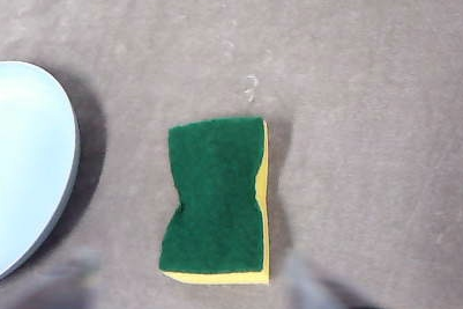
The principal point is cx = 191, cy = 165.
> Give the vector from the gripper fingertips to the sponge in centimetres, in the camera frame with x forward, y left, z up.
(18.6, -1.5, -1.4)
